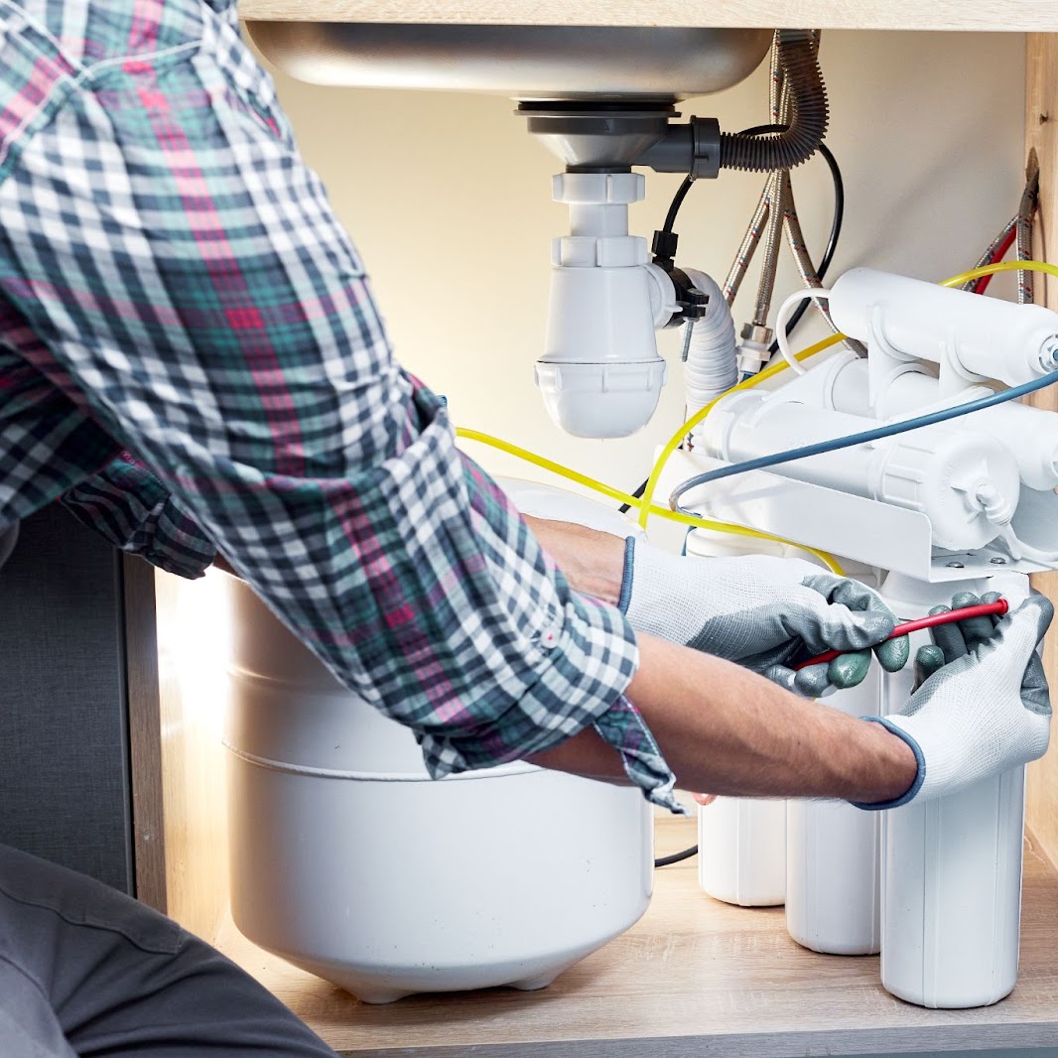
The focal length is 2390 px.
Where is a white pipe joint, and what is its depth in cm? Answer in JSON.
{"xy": [602, 310], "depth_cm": 164.8}
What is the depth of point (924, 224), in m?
1.945
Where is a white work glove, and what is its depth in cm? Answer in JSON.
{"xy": [762, 613], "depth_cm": 141.7}
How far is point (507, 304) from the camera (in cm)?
191.6
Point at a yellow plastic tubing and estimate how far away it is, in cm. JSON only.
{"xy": [777, 370], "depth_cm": 184.4}
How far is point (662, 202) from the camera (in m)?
1.913
